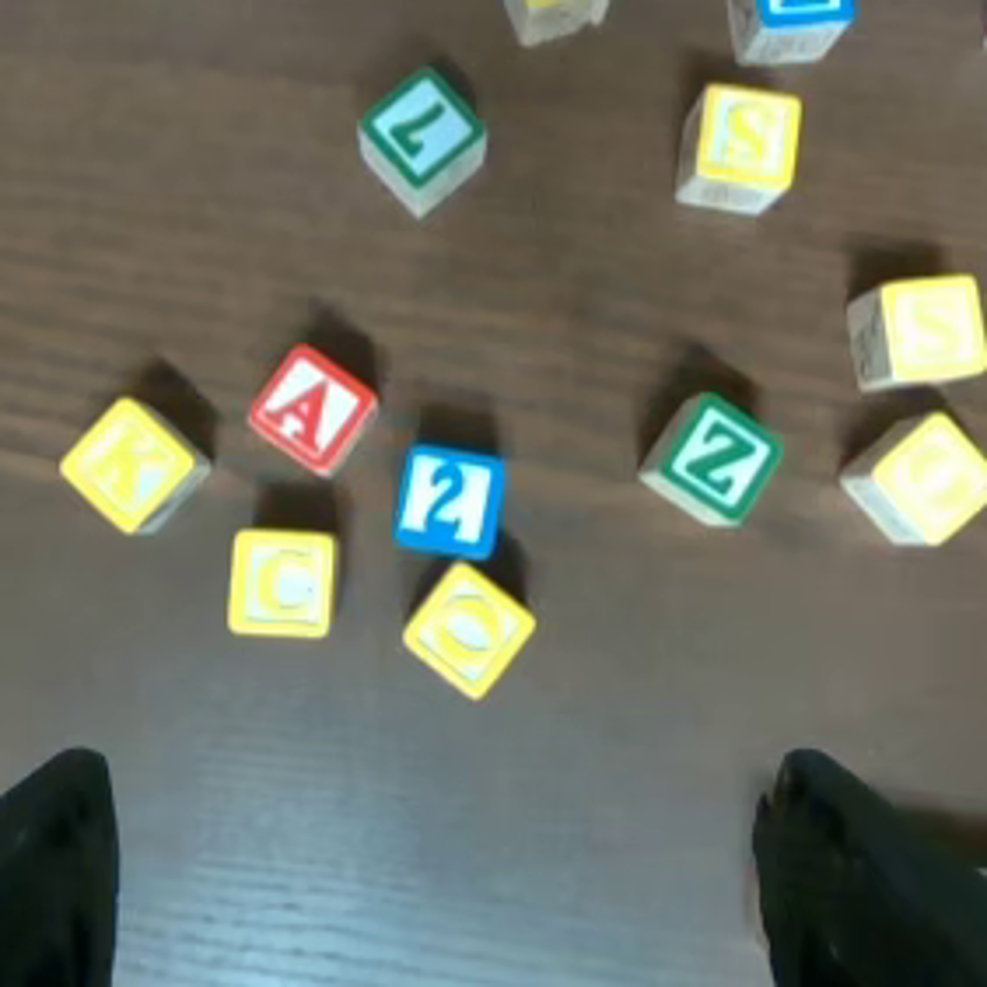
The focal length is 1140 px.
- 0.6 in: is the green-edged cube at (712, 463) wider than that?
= Yes.
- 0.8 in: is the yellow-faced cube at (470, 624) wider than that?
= Yes.
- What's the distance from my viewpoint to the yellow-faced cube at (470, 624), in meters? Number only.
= 0.336
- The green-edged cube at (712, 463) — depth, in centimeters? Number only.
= 34.1
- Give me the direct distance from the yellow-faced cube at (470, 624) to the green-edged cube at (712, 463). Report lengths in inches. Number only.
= 3.4
